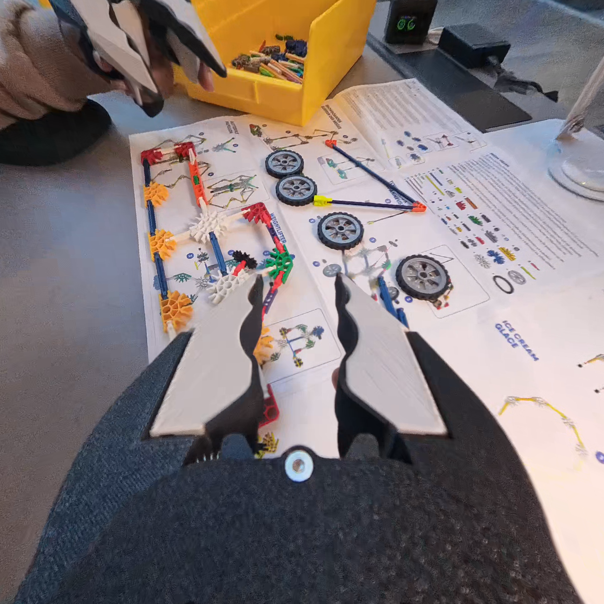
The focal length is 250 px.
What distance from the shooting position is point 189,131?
0.335m

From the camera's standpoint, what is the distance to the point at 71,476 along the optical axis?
0.175 feet

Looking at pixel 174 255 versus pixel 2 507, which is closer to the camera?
pixel 2 507

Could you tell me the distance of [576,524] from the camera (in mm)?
147

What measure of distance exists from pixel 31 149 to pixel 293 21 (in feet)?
1.561

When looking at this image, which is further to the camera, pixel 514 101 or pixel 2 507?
pixel 514 101

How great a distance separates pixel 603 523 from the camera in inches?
5.78

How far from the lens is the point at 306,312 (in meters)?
0.213

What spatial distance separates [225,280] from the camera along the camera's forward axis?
8.47 inches

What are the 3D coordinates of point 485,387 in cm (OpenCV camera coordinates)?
(13.3, 6.2, 18.4)

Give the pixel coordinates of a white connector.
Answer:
(228, 284)

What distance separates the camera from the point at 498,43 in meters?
0.419

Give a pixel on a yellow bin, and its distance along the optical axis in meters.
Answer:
(326, 81), 0.345 meters

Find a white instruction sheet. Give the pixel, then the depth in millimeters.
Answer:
(457, 327), 206 millimeters

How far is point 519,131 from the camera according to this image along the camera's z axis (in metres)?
0.337

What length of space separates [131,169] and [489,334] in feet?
1.339

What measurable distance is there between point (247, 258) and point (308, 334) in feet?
0.290

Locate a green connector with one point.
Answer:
[279,261]

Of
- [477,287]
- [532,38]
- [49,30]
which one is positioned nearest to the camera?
[477,287]

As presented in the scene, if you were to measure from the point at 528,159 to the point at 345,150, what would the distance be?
8.76 inches

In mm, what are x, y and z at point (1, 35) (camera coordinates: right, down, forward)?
(-289, -257, 244)
